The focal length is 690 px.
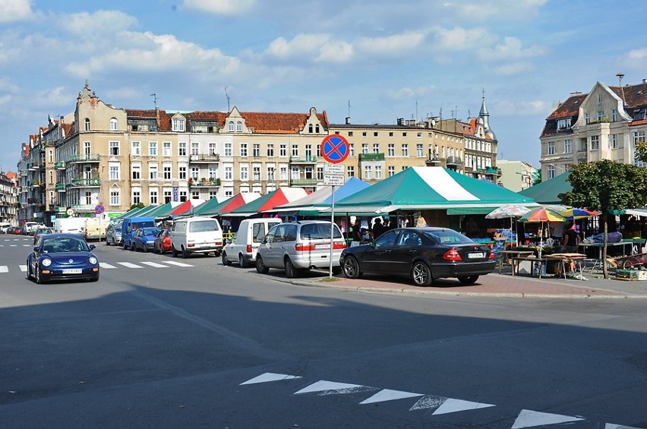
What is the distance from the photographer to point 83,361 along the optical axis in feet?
28.3

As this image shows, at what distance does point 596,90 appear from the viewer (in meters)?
77.6

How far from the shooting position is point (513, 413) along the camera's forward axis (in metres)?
5.95

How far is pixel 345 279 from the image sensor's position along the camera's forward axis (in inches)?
758

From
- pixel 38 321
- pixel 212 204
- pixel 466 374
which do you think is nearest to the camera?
pixel 466 374

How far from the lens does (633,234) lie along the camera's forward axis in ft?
96.2

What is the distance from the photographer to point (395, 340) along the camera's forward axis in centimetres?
965

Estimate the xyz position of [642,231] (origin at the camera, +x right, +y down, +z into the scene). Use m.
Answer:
(15.17, 0.83, 32.78)

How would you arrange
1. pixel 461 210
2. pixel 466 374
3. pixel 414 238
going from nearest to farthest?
pixel 466 374 < pixel 414 238 < pixel 461 210

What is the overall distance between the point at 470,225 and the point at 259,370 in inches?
901

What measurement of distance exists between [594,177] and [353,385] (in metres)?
13.9

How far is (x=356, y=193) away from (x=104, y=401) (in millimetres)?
23135

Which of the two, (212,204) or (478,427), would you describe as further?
(212,204)

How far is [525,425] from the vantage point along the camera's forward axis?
559 cm

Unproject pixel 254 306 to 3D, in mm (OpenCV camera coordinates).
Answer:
(-1401, 1873, 14062)

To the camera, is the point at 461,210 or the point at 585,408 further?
the point at 461,210

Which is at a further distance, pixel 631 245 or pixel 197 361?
pixel 631 245

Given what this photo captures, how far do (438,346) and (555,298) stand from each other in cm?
702

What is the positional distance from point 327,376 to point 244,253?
1901 centimetres

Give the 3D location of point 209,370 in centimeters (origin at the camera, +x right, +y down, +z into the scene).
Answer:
(-131, 180, 798)

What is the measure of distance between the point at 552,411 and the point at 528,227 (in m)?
32.5

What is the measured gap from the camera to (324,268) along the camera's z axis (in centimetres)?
2142

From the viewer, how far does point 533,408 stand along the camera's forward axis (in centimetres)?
610
